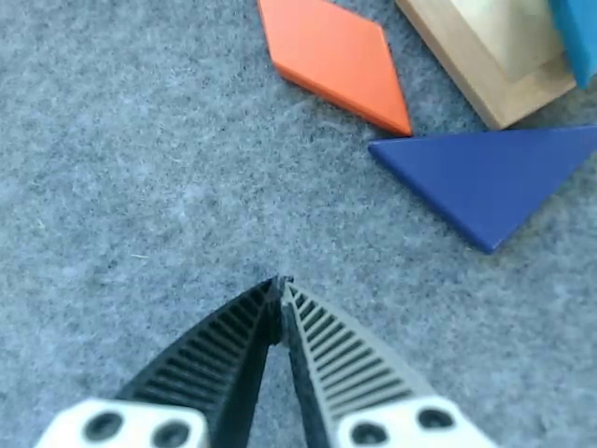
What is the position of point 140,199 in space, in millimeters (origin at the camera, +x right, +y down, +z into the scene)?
(-55, -9, 147)

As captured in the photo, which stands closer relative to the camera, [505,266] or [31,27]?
[505,266]

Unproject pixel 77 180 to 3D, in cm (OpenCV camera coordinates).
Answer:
(-7.9, -1.5, 15.2)

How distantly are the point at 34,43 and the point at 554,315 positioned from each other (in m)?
0.20

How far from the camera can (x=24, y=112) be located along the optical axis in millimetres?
158

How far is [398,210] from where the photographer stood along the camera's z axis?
0.434ft

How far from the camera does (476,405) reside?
4.89 inches

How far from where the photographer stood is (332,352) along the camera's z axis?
0.09m

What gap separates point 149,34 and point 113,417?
0.13m

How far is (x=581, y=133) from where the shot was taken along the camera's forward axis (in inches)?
4.59

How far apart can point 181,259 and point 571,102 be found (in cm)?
13.2

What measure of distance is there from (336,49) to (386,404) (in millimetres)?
102

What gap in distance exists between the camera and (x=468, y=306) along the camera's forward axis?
127 millimetres

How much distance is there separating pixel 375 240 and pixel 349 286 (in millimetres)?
17

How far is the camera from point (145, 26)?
5.98 inches

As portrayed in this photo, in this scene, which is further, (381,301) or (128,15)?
(128,15)

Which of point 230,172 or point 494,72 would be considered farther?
point 230,172

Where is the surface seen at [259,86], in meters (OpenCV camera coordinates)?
(-0.013, -0.046, 0.143)

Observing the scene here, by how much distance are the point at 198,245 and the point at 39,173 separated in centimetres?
6.7

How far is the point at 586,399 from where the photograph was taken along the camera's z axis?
0.392ft

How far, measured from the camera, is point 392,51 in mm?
136
